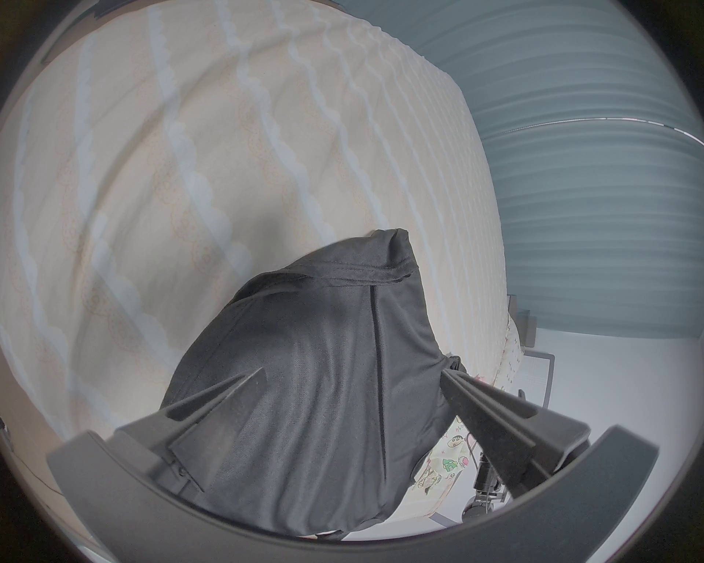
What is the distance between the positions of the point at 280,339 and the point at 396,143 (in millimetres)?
285

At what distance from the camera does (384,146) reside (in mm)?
214

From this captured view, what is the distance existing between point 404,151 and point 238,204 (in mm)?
245

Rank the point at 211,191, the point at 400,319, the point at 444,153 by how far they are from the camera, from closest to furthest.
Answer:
the point at 211,191 < the point at 400,319 < the point at 444,153

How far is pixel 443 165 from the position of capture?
0.337 m

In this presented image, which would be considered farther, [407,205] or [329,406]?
[407,205]

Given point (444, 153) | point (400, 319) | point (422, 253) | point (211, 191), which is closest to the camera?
point (211, 191)

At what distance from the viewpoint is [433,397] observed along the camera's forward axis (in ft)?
1.087

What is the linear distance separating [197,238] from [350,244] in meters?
0.121

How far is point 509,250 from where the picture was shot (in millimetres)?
1202

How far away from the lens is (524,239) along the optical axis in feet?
3.507

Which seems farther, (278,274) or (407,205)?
(407,205)

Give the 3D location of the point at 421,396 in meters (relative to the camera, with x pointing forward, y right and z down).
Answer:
(0.291, 0.123, 0.202)

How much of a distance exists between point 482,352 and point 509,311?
1.115 m

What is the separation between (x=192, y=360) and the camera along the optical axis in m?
0.097

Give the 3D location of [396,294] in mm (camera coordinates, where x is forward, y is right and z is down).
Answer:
(219, 54, 16)

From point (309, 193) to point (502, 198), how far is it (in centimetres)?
147.8

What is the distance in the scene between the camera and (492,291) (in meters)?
0.672

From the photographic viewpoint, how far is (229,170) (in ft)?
0.357

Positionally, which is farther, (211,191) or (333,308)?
(333,308)

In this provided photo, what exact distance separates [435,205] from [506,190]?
122.5 cm

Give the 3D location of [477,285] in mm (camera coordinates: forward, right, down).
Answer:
(491, 367, 13)

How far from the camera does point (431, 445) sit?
337 mm
